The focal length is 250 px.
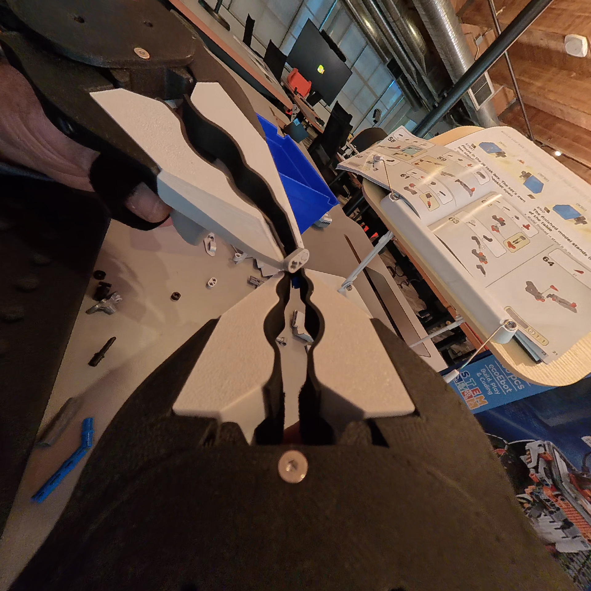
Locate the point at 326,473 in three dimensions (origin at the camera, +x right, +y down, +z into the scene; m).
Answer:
(0.006, 0.035, 0.048)

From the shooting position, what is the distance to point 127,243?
0.24m

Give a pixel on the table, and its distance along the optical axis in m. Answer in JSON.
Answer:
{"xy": [144, 255], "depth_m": 0.242}

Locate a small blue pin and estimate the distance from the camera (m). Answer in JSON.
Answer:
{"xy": [295, 282], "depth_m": 0.134}

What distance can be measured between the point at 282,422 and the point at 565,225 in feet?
1.33

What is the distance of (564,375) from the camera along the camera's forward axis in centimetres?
24.7

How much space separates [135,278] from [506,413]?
44.3 centimetres

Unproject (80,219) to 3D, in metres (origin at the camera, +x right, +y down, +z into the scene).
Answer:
(-0.177, -0.063, 0.204)

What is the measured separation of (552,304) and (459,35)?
580.1cm

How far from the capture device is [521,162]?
34.6cm

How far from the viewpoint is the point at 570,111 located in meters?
3.65

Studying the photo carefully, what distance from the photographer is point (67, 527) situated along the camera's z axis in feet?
0.15

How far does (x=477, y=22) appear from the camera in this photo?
3.75 m

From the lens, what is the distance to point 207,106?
12.3 centimetres

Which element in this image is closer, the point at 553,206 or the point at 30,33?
the point at 30,33

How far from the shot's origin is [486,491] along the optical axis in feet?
0.16

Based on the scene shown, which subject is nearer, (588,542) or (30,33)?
(30,33)

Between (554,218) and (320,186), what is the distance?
335 mm

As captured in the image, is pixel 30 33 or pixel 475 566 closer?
pixel 475 566
